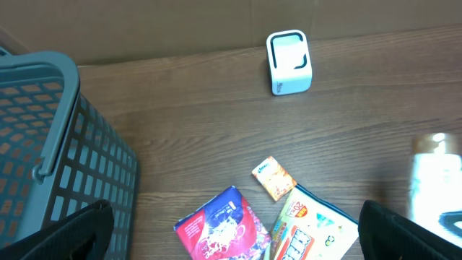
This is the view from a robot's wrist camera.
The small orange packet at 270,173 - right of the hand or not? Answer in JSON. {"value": true}
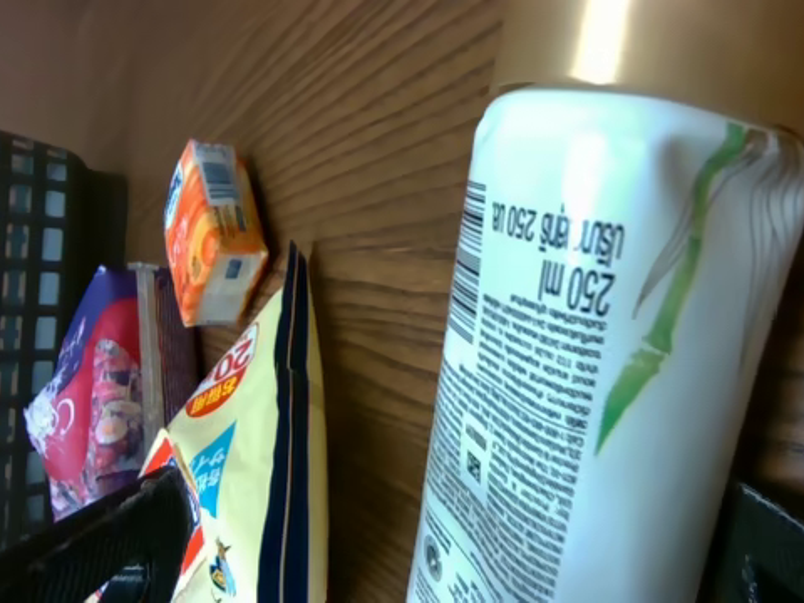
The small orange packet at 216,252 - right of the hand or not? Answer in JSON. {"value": false}
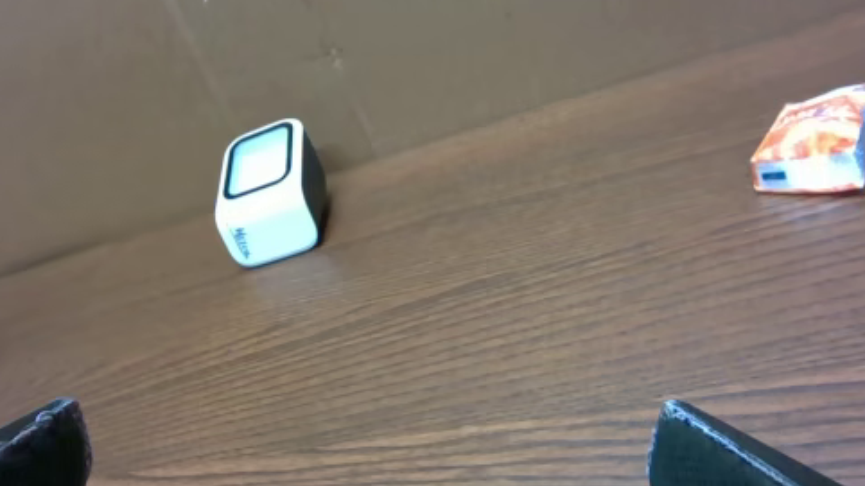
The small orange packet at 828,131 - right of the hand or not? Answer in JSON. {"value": true}
